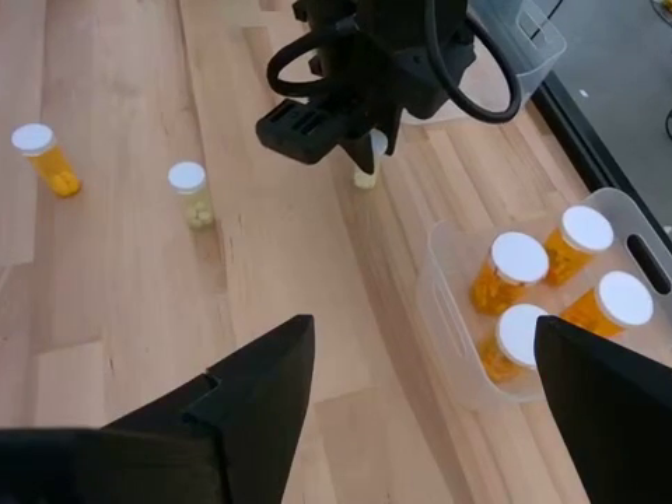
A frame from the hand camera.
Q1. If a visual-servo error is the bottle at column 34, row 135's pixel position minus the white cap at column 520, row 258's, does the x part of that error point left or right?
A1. Left.

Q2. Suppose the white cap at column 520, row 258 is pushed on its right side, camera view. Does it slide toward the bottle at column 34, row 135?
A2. Yes.

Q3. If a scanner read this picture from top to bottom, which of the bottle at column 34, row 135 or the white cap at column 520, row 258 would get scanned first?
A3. The bottle.

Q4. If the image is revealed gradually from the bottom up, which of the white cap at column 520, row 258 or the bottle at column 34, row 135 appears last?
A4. The bottle.

